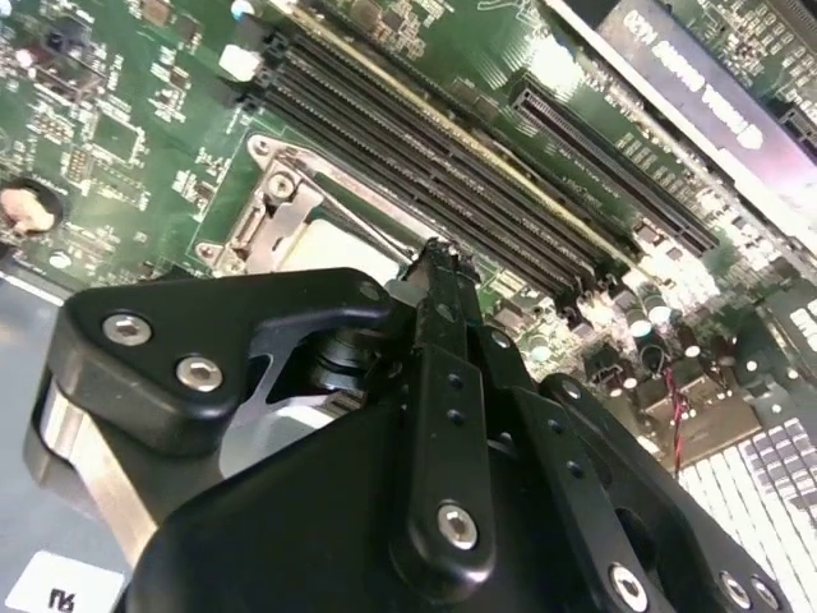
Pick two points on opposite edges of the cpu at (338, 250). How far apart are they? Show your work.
Actual size ≈ 3.6 cm
Edge pixels: (294, 244), (388, 257)
Size in the image = sqrt((388 - 294)^2 + (257 - 244)^2) = 95 px
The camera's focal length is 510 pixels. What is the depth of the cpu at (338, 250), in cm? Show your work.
Depth = focal length * actual size / size in the image = 510 * 3.6 / 95 = 19.3 cm
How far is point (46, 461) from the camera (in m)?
0.076
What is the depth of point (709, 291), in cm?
19.7
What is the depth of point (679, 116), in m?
0.090
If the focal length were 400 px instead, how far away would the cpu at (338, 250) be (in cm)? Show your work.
Depth = focal length * actual size / size in the image = 400 * 3.6 / 95 = 15.2 cm
